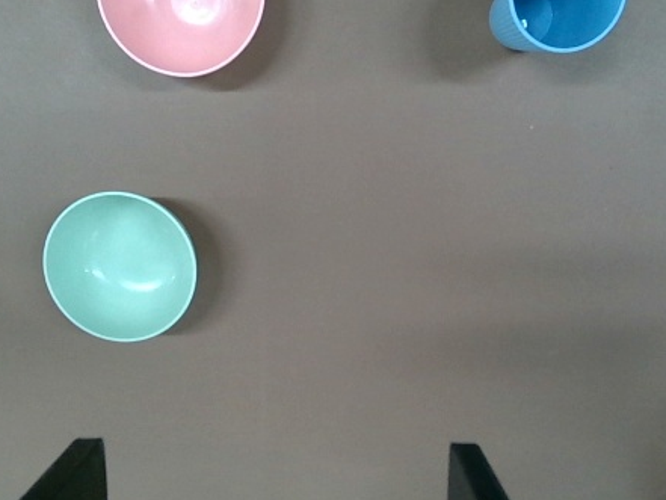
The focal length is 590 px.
Looking at this photo, what's the depth of the surface at (604, 333)?
[A] 105.0 centimetres [B] 57.0 centimetres [C] 193.3 centimetres [D] 355.8 centimetres
B
Range to the surface at (254, 59)?
[A] 24.9 centimetres [B] 52.0 centimetres [C] 12.0 centimetres
B
the depth at the surface at (35, 135)?
[A] 37.2 centimetres [B] 53.5 centimetres
B
Taking depth into account, what's the distance between the surface at (514, 396) and the surface at (443, 114)?
[A] 28.6 centimetres [B] 13.2 centimetres
A
Say whether the surface at (14, 257) is located less than 140 centimetres from the camera that shot this.
[A] No [B] Yes
B
